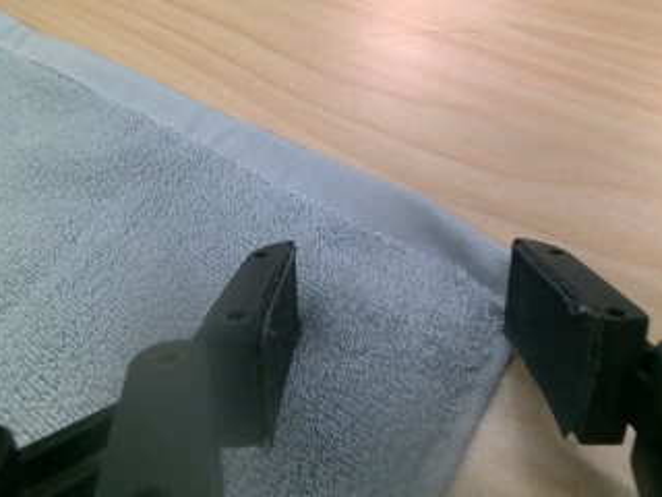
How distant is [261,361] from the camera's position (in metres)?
0.072

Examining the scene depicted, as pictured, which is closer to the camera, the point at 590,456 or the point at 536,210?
the point at 590,456

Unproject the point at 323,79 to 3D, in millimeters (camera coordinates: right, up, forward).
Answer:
(-2, 61, 164)

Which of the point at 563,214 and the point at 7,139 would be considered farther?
the point at 7,139

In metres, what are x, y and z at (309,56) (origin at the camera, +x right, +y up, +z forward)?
(-0.008, 0.073, 0.172)

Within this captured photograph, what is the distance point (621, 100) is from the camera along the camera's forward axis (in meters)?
0.135

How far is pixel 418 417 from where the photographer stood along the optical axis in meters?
0.089

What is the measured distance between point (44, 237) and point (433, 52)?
0.147 meters

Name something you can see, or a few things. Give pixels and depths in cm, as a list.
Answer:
- towel (81, 208): 15.6 cm

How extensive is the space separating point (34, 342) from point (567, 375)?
136 millimetres

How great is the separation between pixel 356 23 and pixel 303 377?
14.4 cm

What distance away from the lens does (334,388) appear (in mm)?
91

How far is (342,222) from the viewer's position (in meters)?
0.121

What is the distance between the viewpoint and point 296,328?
9.8cm

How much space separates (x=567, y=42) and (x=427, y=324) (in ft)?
0.405

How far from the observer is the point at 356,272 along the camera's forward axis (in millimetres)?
104

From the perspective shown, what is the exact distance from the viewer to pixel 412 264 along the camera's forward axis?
0.338 feet

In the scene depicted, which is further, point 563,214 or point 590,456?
point 563,214
